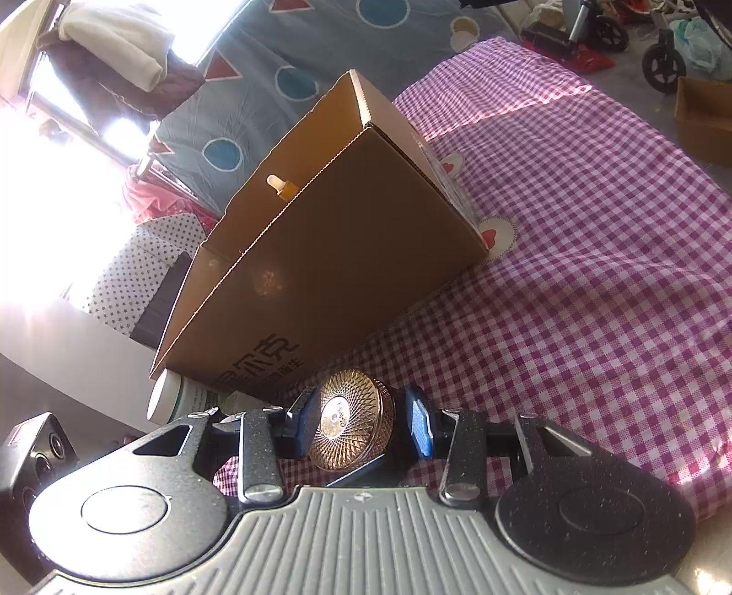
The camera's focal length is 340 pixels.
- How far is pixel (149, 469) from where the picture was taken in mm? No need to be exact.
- 56 mm
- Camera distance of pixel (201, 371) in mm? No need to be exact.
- 270 mm
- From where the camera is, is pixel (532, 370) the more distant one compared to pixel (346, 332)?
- No
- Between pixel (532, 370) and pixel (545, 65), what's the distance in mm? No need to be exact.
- 297 mm
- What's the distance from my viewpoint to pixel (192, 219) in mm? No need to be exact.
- 1344 mm
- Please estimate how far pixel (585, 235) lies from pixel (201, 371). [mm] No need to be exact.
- 299 mm
